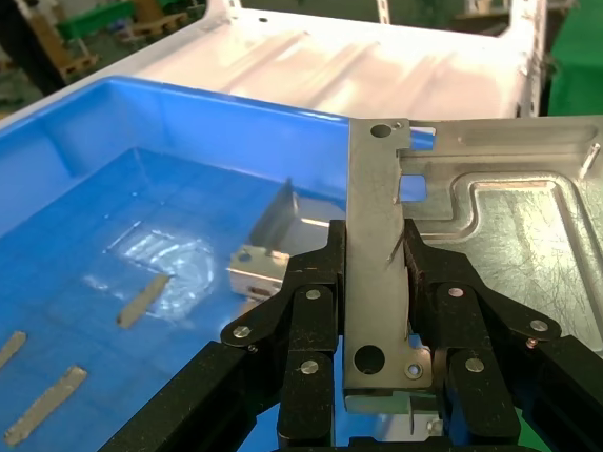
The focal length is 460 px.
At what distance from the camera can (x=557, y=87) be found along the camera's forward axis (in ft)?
4.645

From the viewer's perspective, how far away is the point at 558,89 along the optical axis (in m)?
1.422

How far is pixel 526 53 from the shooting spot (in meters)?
0.576

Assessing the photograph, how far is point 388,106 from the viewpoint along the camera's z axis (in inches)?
22.25

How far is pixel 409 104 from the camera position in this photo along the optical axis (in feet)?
1.831

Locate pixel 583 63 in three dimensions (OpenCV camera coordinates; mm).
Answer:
(863, -499, 1322)

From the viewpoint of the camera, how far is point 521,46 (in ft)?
1.935

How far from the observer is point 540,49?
57.8 centimetres

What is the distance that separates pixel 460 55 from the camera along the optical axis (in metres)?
0.632

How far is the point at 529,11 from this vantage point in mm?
580
